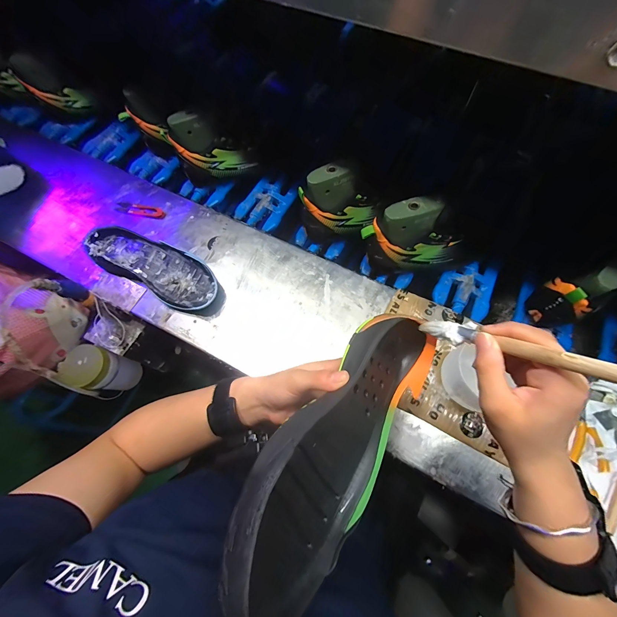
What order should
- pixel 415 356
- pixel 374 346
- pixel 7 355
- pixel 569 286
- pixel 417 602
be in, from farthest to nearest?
1. pixel 417 602
2. pixel 7 355
3. pixel 569 286
4. pixel 415 356
5. pixel 374 346

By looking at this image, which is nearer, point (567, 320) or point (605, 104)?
point (567, 320)

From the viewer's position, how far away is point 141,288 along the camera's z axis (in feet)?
1.61

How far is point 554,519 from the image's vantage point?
0.21 meters

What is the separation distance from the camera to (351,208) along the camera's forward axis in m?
0.51

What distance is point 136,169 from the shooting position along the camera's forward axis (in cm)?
64.5

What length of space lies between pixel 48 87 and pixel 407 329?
2.908 feet

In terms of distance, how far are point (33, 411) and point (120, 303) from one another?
52.9 centimetres

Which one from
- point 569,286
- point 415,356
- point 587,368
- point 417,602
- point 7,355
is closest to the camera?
point 587,368

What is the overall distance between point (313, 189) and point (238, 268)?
18.4 cm

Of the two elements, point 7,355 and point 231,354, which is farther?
point 7,355

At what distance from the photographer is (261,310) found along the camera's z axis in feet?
1.56

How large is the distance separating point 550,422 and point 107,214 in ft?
2.30

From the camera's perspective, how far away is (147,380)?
2.058 ft

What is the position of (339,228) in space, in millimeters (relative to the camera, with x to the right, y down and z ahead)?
(56, -144, 514)

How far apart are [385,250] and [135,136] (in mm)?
658

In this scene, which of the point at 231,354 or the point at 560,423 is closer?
the point at 560,423

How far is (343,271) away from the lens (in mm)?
499

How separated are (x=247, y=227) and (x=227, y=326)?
0.20 m

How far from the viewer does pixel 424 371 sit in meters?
0.30

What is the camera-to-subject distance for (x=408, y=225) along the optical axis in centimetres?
43.0

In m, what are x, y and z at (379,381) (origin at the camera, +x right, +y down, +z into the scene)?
(0.070, 0.073, 0.283)

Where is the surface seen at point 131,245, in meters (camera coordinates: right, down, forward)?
(-0.311, -0.111, 0.501)
